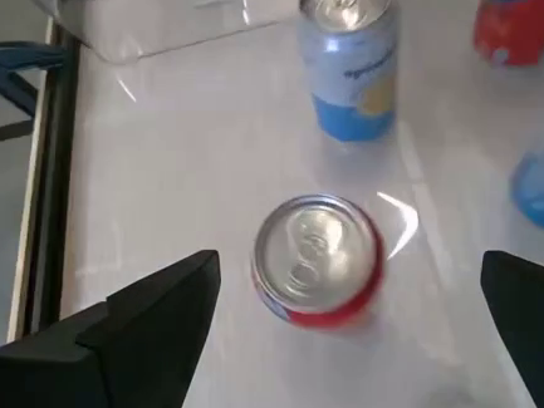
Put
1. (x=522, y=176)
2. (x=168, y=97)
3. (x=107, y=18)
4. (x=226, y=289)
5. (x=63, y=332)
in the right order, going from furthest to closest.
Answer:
(x=107, y=18)
(x=168, y=97)
(x=226, y=289)
(x=522, y=176)
(x=63, y=332)

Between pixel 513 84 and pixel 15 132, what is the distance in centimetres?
192.4

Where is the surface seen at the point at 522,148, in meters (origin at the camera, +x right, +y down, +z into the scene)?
(0.191, -0.042, 0.289)

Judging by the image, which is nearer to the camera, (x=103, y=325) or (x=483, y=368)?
(x=103, y=325)

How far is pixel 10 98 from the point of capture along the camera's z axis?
47.2cm

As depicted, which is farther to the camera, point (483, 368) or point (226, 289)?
point (226, 289)

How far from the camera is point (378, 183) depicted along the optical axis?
31.1 cm

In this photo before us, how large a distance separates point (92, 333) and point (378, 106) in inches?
10.52

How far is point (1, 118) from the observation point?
1812 millimetres

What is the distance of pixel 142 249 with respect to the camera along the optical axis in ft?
1.144

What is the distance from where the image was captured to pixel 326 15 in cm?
23.0

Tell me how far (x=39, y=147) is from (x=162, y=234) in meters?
0.157

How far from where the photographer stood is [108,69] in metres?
0.434

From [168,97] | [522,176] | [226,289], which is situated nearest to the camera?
[522,176]

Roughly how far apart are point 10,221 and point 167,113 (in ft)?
4.882

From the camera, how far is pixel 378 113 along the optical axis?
0.986 feet

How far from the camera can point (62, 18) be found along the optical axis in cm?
43.8

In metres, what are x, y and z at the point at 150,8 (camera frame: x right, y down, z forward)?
(-0.130, -0.212, 0.452)

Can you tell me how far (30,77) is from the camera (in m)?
0.461

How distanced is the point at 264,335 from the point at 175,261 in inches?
3.76

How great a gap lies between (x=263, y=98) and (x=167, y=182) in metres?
0.112

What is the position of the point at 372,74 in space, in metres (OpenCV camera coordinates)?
(0.067, -0.085, 0.261)
